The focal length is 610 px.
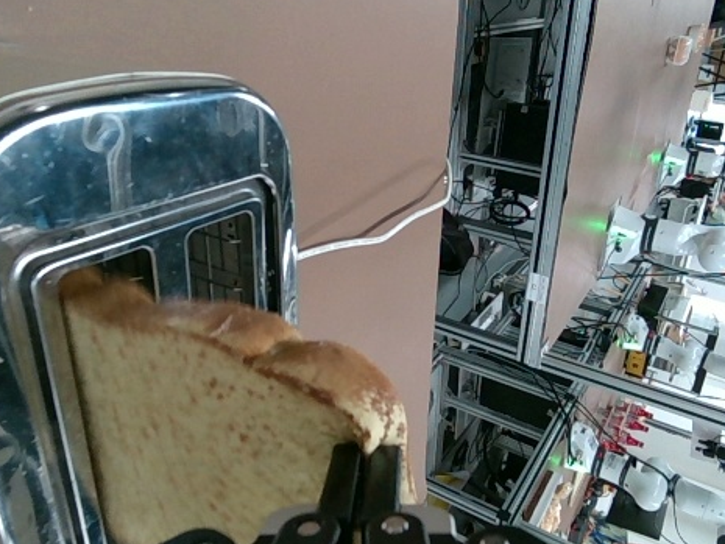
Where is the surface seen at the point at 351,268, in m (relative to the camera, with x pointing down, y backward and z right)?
(-0.004, -0.687, -0.011)

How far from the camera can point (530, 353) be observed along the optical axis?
5.330 ft

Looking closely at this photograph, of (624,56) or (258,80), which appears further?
(624,56)

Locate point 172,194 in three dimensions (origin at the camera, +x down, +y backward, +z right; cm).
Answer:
(-2.9, -22.4, -6.9)

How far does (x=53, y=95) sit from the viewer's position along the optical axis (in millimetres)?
187

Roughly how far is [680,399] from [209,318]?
1.571m

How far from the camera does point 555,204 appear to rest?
4.690 ft

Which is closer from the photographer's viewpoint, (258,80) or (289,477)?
(289,477)

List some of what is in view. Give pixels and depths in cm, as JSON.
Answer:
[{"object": "brown bread slice", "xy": [200, 426], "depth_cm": 18.7}]

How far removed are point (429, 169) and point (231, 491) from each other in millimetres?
638

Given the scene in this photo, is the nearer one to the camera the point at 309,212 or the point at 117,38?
the point at 117,38

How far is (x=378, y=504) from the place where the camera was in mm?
129

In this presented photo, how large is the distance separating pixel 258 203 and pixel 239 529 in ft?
0.431

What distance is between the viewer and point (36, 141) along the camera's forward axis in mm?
182

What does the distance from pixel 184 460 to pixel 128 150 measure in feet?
0.339

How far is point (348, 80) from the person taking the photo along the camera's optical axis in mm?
592

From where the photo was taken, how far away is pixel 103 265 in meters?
0.222

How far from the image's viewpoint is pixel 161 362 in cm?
18.7
